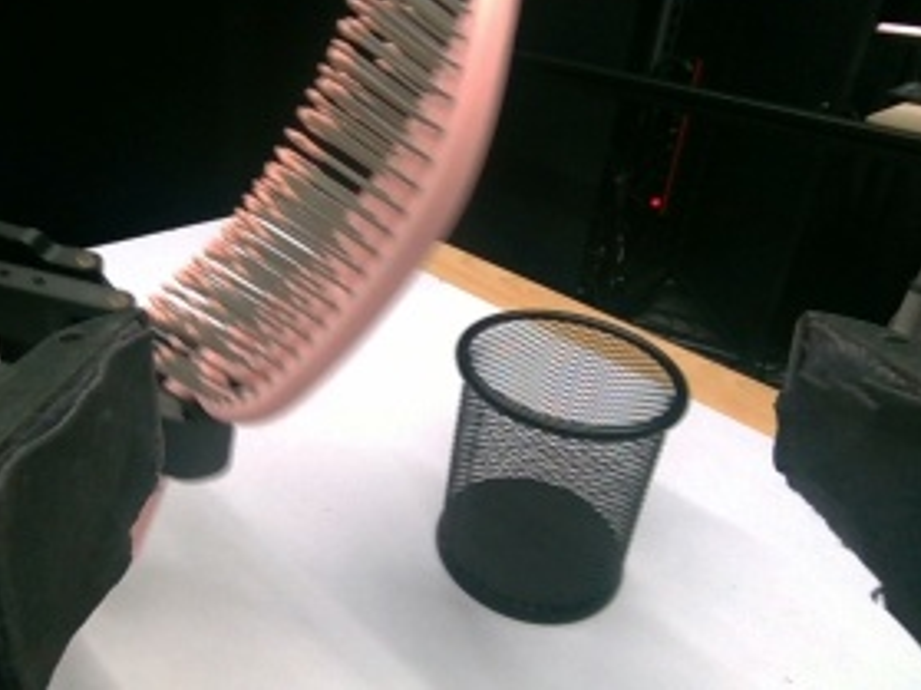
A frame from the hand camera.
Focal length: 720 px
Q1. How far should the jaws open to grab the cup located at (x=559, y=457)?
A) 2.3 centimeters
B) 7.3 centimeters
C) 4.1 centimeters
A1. B

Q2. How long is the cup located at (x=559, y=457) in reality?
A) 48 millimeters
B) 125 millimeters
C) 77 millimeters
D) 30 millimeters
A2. B

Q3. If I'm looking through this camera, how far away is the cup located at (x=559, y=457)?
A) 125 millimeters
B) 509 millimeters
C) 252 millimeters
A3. C

